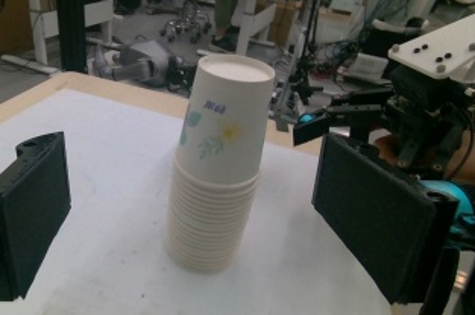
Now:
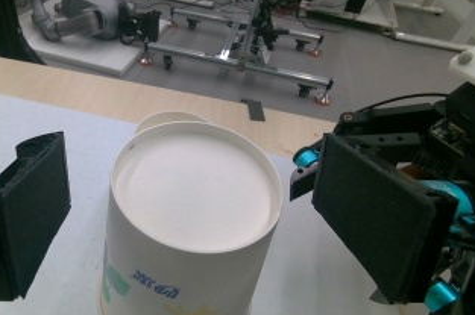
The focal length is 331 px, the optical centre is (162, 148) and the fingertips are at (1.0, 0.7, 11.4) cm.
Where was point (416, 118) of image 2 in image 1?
[380, 96]
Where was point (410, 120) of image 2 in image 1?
[376, 97]
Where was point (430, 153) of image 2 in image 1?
[387, 115]
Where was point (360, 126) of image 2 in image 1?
[345, 102]
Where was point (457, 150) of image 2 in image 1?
[401, 110]
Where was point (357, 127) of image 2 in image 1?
[343, 103]
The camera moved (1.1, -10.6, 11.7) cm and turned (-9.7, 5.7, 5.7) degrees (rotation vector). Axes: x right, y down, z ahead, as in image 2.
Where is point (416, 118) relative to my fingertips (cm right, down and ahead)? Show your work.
Same point in image 1: (380, 96)
Lens distortion: small
With the camera's turn undone = (380, 96) rotated by (9.7, -5.7, -5.7) degrees = (335, 21)
Parallax in y = 21 - 118 = -97 px
Pixels from centre = 21 - 148 = -127 px
Depth = (focal length * move down - pixels from centre * move ahead) / parallax = (331 * (-10.6) - (-127) * 11.7) / (-97) = (-3508.6 - (-1485.9)) / (-97) = -2022.7 / (-97) = 20.9 cm
Right of the camera: about 16.3 cm
Down from the camera: about -1.9 cm
Offset = (right, down, depth) - fingertips = (16.3, -1.9, 20.9) - (1.0, 0.7, 11.4) = (15.3, -2.6, 9.5) cm
Between the fingers? no
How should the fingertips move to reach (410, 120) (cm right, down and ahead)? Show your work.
Same point in image 1: (376, 97)
Lens distortion: small
With the camera's turn undone = (376, 97) rotated by (9.7, -5.7, -5.7) degrees = (332, 23)
Parallax in y = 23 - 120 = -97 px
Pixels from centre = 23 - 148 = -125 px
Depth = (focal length * move down - pixels from centre * move ahead) / parallax = (331 * (-10.6) - (-125) * 11.7) / (-97) = (-3508.6 - (-1462.5)) / (-97) = -2046.1 / (-97) = 21.1 cm
Right of the camera: about 16.0 cm
Down from the camera: about -1.8 cm
Offset = (right, down, depth) - fingertips = (16.0, -1.8, 21.1) - (1.0, 0.7, 11.4) = (15.0, -2.5, 9.7) cm
Between the fingers? no
